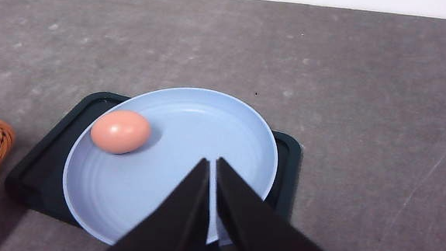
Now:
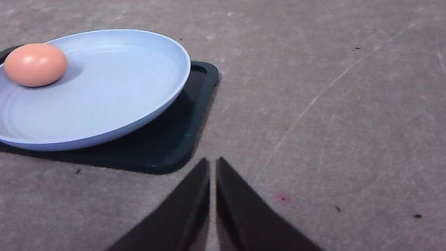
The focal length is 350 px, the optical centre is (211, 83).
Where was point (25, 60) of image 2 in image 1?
[112, 129]
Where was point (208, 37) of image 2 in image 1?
[285, 94]
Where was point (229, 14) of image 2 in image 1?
[305, 61]
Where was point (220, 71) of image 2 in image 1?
[301, 146]
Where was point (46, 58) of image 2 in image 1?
[131, 128]
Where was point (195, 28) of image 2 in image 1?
[270, 78]
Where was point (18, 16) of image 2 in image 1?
[93, 47]
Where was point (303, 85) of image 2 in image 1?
[394, 177]
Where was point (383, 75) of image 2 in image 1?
out of view
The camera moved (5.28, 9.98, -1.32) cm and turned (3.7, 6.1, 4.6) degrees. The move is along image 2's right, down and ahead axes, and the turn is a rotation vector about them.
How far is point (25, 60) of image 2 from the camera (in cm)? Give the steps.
Match in image 1: (112, 129)
Lens distortion: small
Without the rotation = (112, 129) rotated by (-3.7, -6.1, -4.6) degrees = (74, 164)
Disparity in y = 164 - 60 = 104 px
Pixels from centre = 164 - 83 = 81 px
Depth = (focal length · move down - pixels from centre · move ahead) / disparity = (350 · 9.98 - 81 · (-1.32)) / 104 = (3493 - (-106.92)) / 104 = 3599.92 / 104 = 34.6 cm
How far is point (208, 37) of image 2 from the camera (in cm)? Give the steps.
Match in image 1: (285, 94)
Lens distortion: small
Without the rotation = (285, 94) rotated by (-3.7, -6.1, -4.6) degrees = (249, 112)
Disparity in y = 112 - 37 = 75 px
Pixels from centre = 112 - 83 = 29 px
Depth = (focal length · move down - pixels from centre · move ahead) / disparity = (350 · 9.98 - 29 · (-1.32)) / 75 = (3493 - (-38.28)) / 75 = 3531.28 / 75 = 47.1 cm
